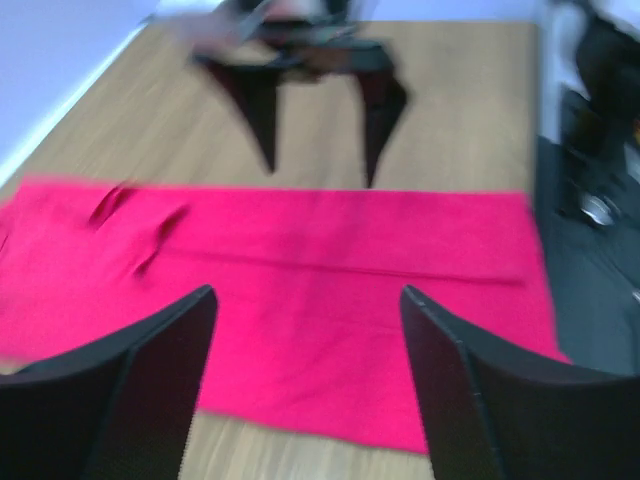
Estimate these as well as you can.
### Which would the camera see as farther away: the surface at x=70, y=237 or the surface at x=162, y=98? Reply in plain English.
That's the surface at x=162, y=98.

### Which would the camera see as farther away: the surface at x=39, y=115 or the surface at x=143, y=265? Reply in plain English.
That's the surface at x=39, y=115.

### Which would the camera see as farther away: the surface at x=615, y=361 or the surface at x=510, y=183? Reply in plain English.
That's the surface at x=510, y=183.

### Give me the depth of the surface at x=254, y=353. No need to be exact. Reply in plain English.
Approximately 362 mm.

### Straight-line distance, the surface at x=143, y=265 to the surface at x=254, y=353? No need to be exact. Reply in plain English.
roughly 171 mm

